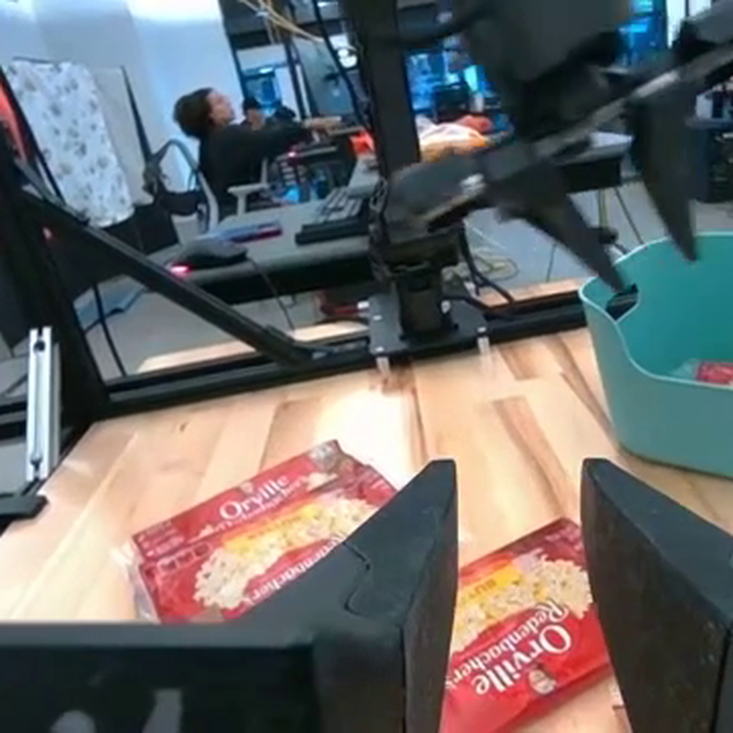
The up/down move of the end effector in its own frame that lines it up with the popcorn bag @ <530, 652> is 7in down.
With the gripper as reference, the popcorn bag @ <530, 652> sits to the right.
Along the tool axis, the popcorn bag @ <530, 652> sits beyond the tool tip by 6in.
